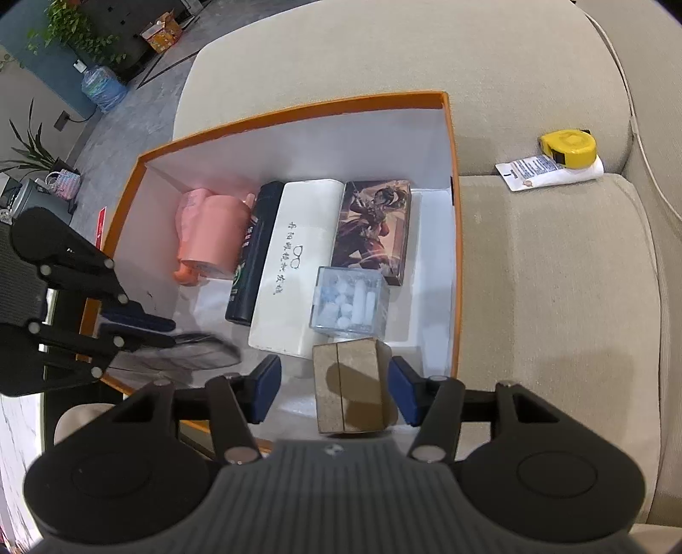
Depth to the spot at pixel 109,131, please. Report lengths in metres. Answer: 1.588
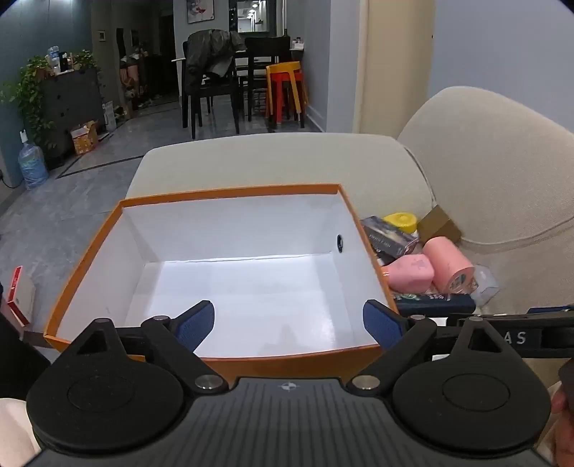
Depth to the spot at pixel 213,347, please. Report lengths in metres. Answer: 0.283
